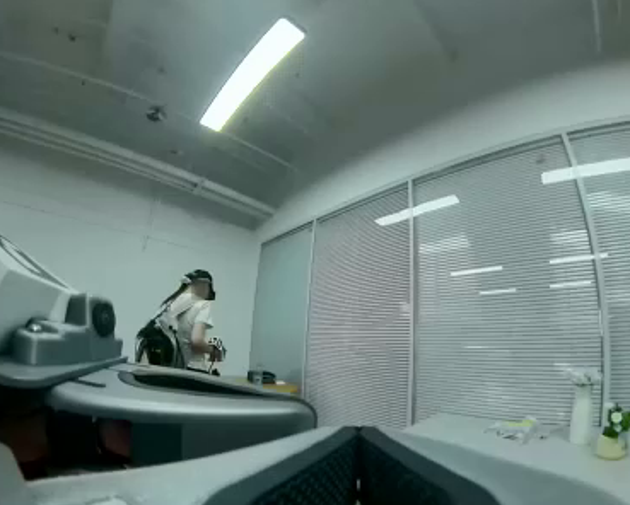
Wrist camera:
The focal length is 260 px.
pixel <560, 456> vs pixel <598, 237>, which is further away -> Pixel <598, 237>
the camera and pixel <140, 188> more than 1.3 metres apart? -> Yep
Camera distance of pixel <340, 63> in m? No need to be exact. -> Roughly 2.5 metres
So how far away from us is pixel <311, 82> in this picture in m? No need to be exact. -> Roughly 2.7 metres
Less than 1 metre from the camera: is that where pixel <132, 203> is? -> Nope
